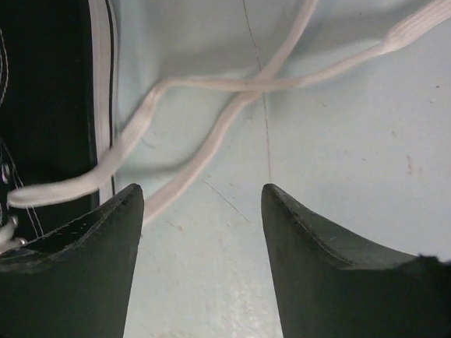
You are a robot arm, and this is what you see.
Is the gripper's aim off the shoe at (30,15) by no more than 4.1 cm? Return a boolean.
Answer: false
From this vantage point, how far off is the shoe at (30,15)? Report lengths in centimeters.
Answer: around 13.4 cm
